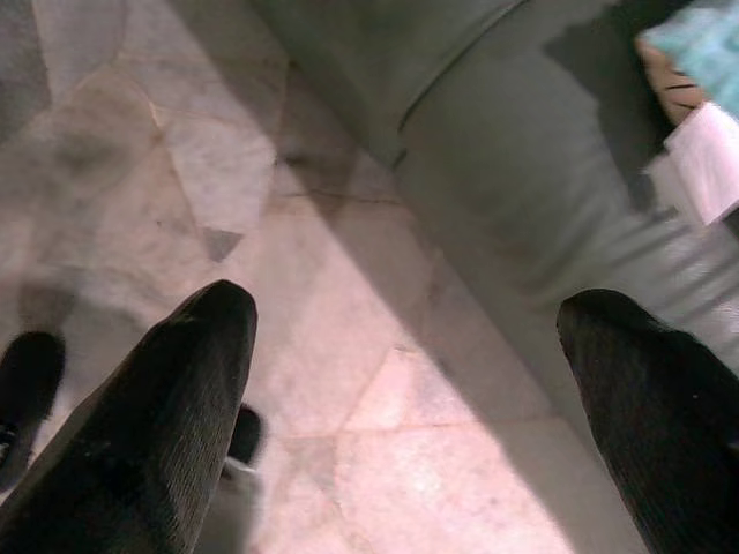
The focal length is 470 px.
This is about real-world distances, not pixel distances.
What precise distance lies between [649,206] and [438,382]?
0.456 meters

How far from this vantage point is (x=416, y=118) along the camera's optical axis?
0.347m

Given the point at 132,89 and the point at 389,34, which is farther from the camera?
the point at 132,89

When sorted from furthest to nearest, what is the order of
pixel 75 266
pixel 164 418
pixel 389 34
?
pixel 75 266 → pixel 389 34 → pixel 164 418

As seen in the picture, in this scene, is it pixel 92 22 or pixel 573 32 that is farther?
pixel 92 22

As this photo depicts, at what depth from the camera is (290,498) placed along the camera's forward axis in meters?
0.632

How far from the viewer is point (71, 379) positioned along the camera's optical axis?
59.2 centimetres

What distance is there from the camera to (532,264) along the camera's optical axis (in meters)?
0.342

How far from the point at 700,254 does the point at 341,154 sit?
498mm

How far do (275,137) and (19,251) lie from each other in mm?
364

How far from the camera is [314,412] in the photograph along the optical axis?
2.137 ft

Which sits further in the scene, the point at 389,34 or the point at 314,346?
the point at 314,346

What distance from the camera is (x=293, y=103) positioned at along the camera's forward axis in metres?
0.689

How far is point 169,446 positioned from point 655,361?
2.78 inches

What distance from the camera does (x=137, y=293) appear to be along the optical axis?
618 millimetres

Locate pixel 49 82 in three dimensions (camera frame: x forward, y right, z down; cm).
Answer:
(62.8, -43.5, -25.2)

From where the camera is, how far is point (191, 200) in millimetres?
645

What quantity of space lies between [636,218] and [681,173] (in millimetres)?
40

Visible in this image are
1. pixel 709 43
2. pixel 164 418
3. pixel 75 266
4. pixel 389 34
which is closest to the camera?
pixel 164 418

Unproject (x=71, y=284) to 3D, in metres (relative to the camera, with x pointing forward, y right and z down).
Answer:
(0.604, -0.390, 0.019)

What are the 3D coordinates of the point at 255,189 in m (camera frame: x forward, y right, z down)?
(0.664, -0.164, -0.114)

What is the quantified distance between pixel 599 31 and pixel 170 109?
1.849 feet

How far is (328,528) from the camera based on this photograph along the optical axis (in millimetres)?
640
